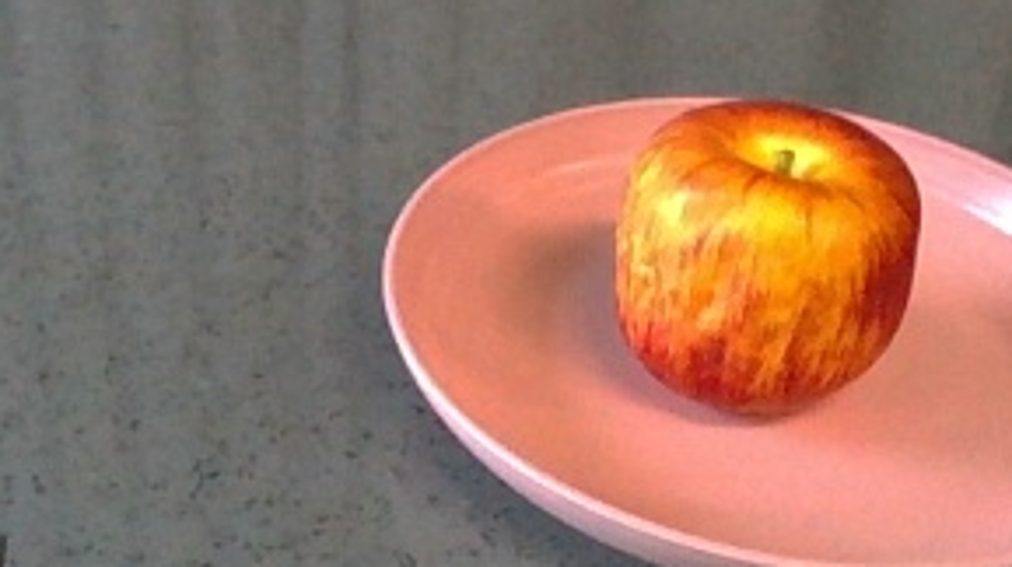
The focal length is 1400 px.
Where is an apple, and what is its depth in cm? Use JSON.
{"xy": [768, 250], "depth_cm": 29.8}
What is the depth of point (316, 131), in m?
0.473
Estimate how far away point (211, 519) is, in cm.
30.9
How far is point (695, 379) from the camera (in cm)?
32.1
